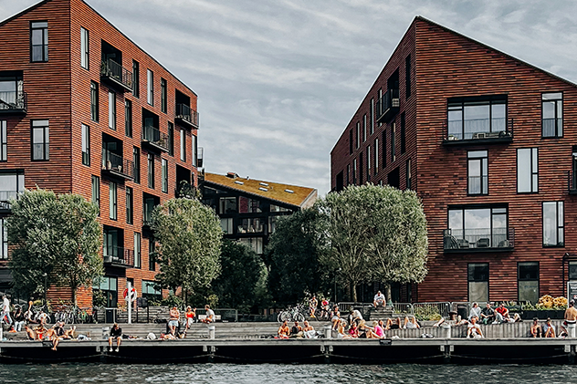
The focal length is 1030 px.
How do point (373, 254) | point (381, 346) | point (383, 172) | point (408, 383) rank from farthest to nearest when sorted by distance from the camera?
point (383, 172)
point (373, 254)
point (381, 346)
point (408, 383)

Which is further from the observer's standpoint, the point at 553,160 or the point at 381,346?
the point at 553,160

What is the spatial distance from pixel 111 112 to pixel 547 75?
95.0 feet

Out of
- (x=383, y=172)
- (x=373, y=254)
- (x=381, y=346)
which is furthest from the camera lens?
(x=383, y=172)

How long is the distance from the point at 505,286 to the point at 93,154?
2756 cm

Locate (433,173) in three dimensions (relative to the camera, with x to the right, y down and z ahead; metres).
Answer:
(8.98, -1.13, 64.60)

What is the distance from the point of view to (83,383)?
36802mm

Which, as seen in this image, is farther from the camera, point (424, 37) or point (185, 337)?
point (424, 37)

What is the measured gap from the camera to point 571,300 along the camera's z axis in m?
61.4

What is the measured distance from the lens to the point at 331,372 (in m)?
40.9

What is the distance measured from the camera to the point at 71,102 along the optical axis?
210 feet

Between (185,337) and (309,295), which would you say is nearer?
(185,337)

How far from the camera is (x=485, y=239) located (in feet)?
207

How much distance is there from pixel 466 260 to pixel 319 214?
9.61 meters

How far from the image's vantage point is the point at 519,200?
208ft

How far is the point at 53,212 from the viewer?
57367 mm

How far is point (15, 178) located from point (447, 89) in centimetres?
2760

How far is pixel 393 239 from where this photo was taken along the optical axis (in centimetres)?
5982

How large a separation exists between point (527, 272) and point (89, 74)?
30.3 m

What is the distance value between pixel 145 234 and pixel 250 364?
34.8 metres

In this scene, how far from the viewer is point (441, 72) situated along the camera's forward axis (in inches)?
2556

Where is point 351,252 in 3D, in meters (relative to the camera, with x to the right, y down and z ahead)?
(3.64, 3.51, 60.35)

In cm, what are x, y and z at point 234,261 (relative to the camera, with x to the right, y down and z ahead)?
(-416, 531, 7896)
